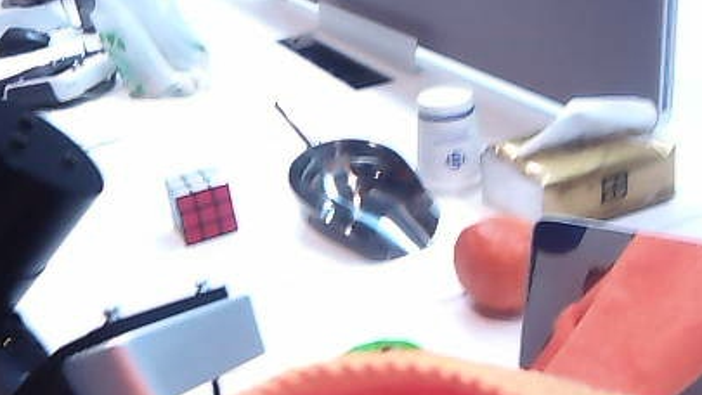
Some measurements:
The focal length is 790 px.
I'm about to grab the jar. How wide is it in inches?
2.4 inches
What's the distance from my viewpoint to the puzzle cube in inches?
30.6 inches
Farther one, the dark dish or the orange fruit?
the dark dish
